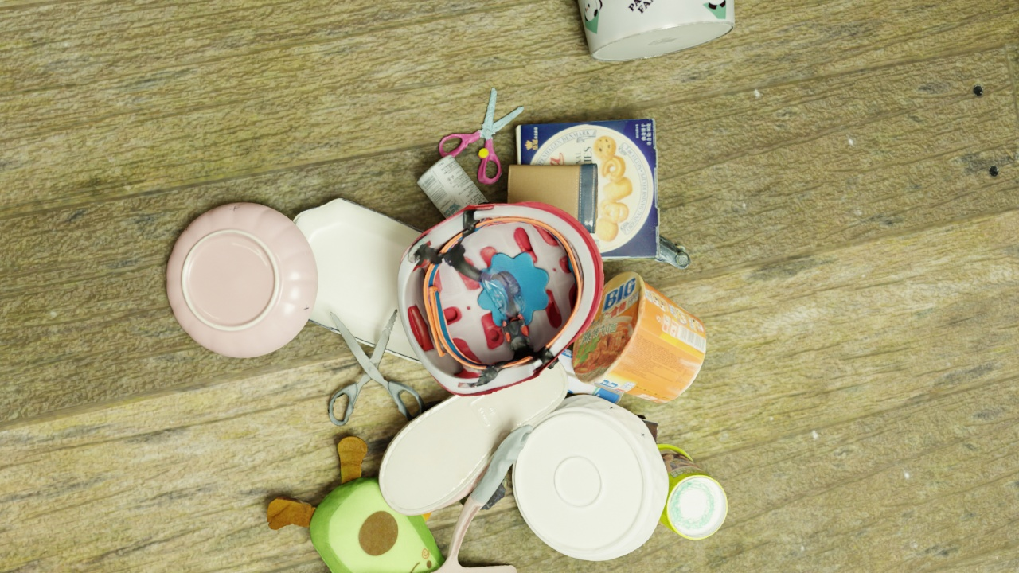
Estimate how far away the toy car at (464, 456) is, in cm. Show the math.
Opposite edges: (399, 498), (521, 413)
Real size across the line of sight ≈ 19.3 cm
Size in pixels = sqrt((521 - 399)^2 + (498 - 413)^2) = 149 px
Focal length ≈ 730 px
Depth = focal length * real size / size in pixels = 730 * 19.3 / 149 = 94.6 cm
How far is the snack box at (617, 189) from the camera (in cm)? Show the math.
Opposite edges: (516, 161), (657, 161)
Real size across the line of sight ≈ 18.5 cm
Size in pixels = 657 - 516 = 141 px
Depth = focal length * real size / size in pixels = 730 * 18.5 / 141 = 95.8 cm
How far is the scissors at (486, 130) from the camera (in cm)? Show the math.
Opposite edges: (495, 88), (447, 157)
Real size across the line of sight ≈ 11.2 cm
Size in pixels = sqrt((495 - 447)^2 + (157 - 88)^2) = 84 px
Depth = focal length * real size / size in pixels = 730 * 11.2 / 84 = 97.3 cm
